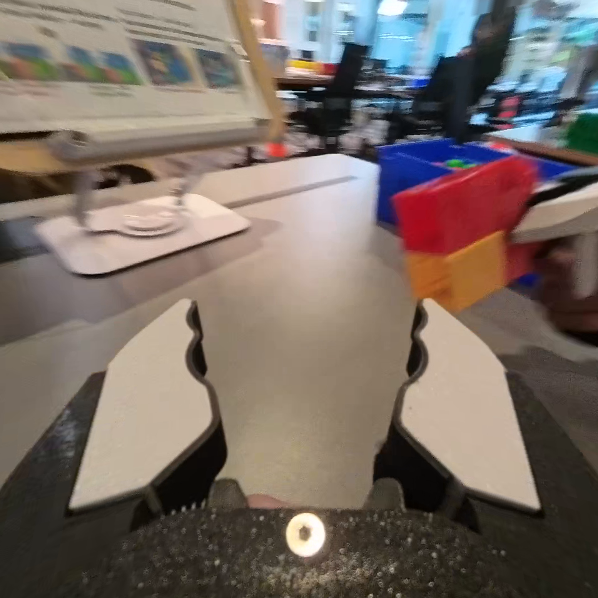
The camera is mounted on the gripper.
Between the grey table at (300, 369) and the orange block at (456, 269), the distance is 6 in.
Of the poster stand at (101, 49) and the blue bin at (420, 165), the more distant from the viewpoint is the blue bin.
In this image, the depth of the orange block at (456, 269) is roughly 6 in.
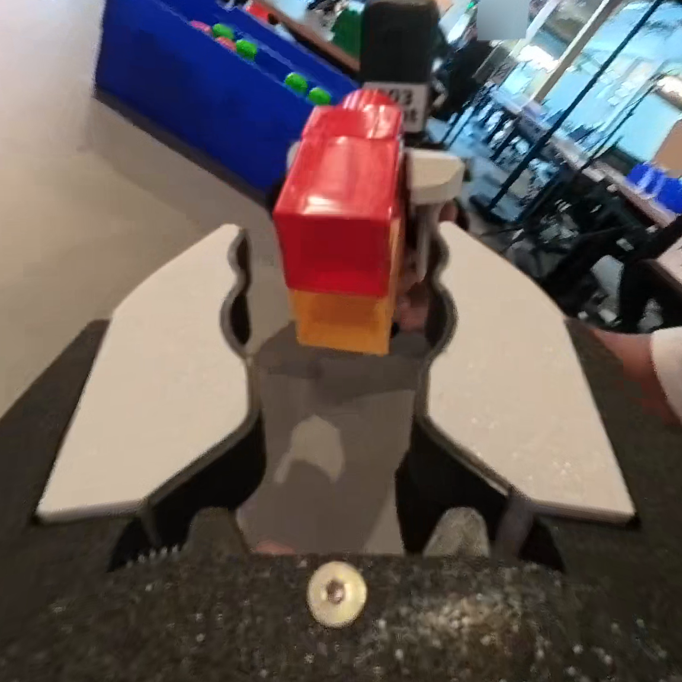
Between the orange block at (341, 318) and the blue bin at (206, 93), the distance is 14 in.
Of the red two-stud block at (338, 224) and the orange block at (341, 318), the more distant from the viewpoint is the orange block.
In this image, the depth of the blue bin at (206, 93) is roughly 16 in.
